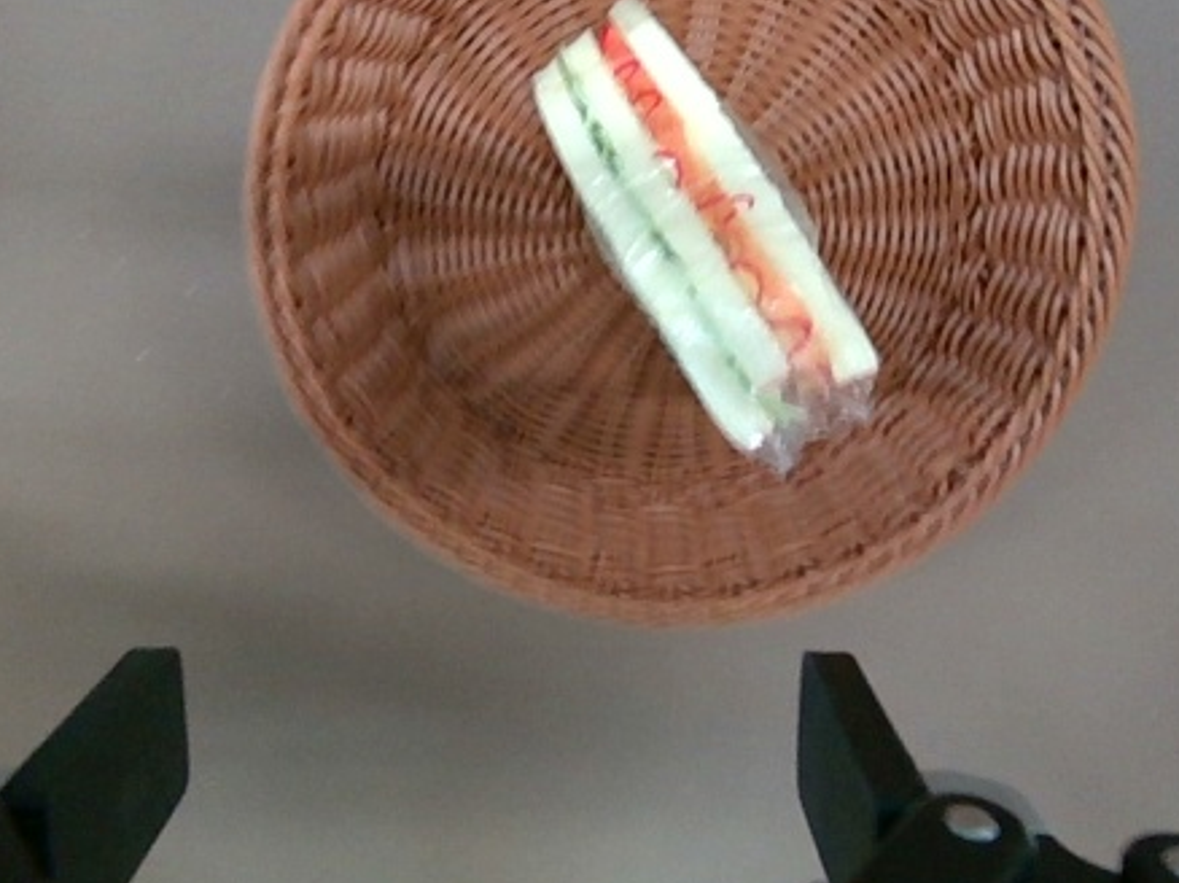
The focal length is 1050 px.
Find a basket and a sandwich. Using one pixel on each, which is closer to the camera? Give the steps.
Basket: pixel (383, 76), depth ≈ 36.2 cm
Sandwich: pixel (701, 224), depth ≈ 30.3 cm
Depths: 30.3 < 36.2
Closer to the camera: sandwich
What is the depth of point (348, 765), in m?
0.486
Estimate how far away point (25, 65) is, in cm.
38.5
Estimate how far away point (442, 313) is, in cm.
40.0
